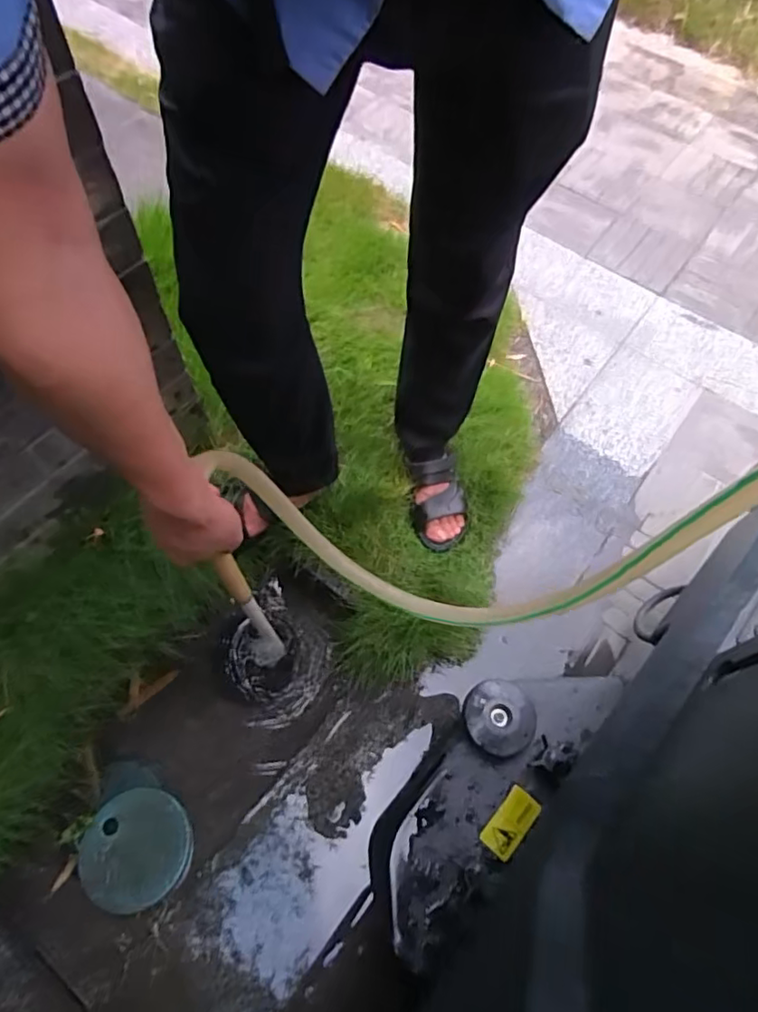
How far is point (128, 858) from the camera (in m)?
0.797
